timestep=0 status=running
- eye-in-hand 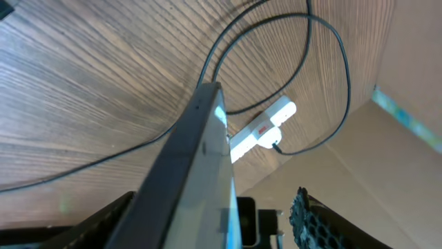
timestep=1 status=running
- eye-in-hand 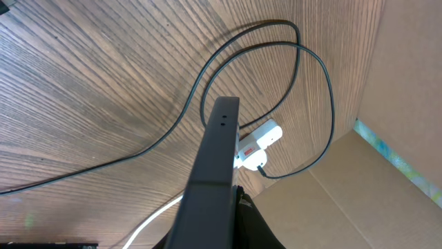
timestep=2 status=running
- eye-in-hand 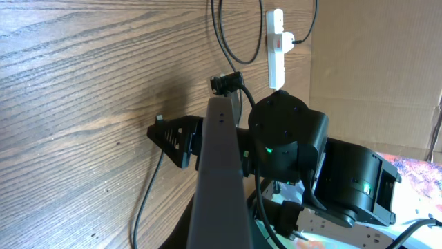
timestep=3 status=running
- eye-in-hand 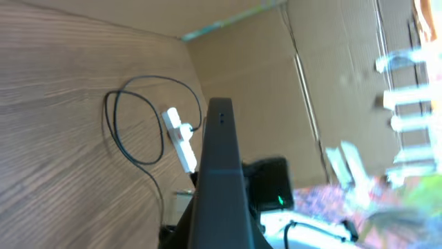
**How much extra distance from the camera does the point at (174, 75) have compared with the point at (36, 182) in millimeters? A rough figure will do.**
about 503 mm

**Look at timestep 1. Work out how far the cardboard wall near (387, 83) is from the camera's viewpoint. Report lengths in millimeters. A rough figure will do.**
about 503 mm

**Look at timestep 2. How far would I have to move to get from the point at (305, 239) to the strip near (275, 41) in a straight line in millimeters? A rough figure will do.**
about 475 mm

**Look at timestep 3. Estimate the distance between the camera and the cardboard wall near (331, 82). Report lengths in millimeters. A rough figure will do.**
about 921 mm

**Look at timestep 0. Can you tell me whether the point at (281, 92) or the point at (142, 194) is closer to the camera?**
the point at (142, 194)

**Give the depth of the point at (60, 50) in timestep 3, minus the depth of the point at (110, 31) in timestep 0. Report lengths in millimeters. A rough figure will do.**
196 mm

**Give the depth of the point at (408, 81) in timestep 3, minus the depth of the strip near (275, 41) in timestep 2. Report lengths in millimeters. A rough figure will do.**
283 mm

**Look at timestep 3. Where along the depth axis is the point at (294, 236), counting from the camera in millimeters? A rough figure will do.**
about 353 mm

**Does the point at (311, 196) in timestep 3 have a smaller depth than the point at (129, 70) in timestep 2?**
no

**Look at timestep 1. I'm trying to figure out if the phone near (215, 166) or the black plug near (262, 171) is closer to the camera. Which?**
the phone

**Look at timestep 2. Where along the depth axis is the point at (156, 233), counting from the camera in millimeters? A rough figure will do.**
about 382 mm

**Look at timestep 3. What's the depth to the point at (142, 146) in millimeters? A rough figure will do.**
about 562 mm

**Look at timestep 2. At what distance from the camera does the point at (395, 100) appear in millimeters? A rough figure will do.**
about 806 mm

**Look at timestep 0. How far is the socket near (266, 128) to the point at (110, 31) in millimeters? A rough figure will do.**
about 315 mm

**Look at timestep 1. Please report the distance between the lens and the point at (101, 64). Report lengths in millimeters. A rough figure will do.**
about 233 mm

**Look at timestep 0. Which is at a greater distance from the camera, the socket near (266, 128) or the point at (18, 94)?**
the socket near (266, 128)

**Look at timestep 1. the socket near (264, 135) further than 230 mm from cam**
yes

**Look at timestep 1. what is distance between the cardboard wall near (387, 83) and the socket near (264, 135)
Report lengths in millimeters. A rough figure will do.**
about 313 mm

